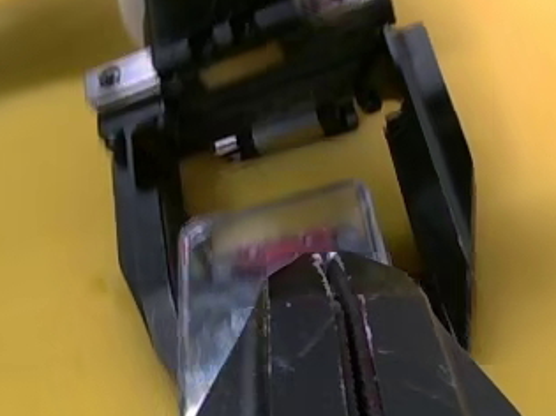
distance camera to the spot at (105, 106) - 162mm
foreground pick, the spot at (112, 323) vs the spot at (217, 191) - the spot at (112, 323)
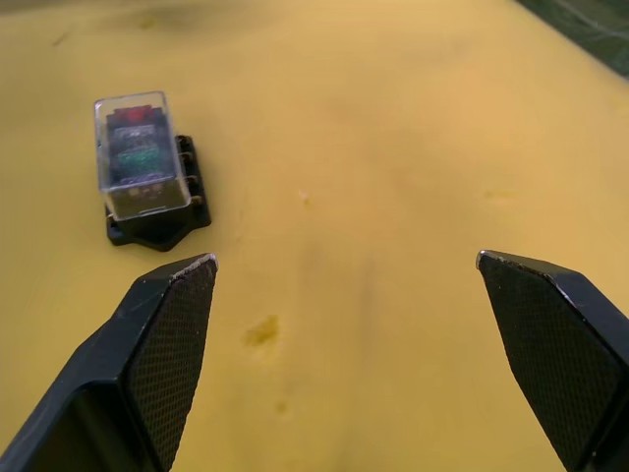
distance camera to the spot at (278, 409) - 150mm
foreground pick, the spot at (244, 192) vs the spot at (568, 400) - the spot at (568, 400)
